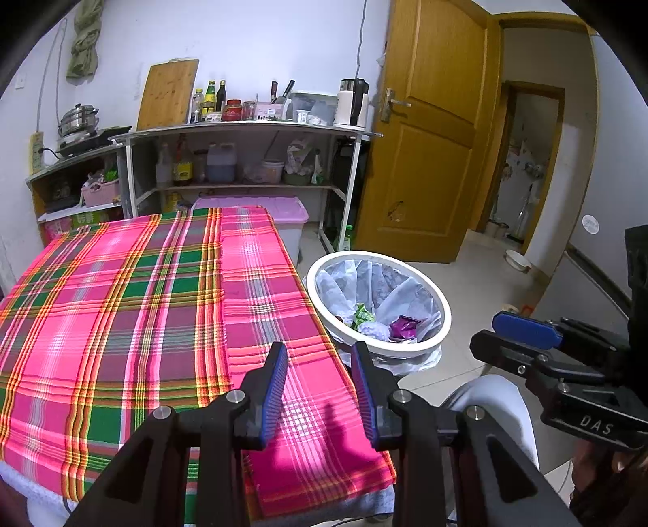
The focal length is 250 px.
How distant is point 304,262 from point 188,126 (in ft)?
3.018

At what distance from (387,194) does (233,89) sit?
1048mm

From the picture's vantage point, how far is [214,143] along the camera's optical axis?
3.551 feet

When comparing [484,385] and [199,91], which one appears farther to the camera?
[199,91]

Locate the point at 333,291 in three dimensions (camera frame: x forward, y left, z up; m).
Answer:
(0.462, -0.024, -0.015)

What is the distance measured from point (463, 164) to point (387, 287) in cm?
124.6

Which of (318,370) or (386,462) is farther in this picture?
(318,370)

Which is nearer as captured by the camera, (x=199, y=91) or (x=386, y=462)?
(x=386, y=462)

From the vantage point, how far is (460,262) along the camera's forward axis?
168.1cm

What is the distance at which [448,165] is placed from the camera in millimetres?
1196

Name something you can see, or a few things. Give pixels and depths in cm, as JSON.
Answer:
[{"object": "tablecloth", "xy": [122, 316], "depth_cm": 22.5}]

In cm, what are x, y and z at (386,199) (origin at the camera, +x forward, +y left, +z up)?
(126.1, -35.5, 45.4)

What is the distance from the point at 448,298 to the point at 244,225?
3.941ft

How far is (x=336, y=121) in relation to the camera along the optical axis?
901mm

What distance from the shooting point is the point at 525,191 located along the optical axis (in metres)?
2.423

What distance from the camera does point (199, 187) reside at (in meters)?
1.120

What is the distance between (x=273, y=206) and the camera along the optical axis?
1128 mm

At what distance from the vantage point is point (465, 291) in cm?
136.3
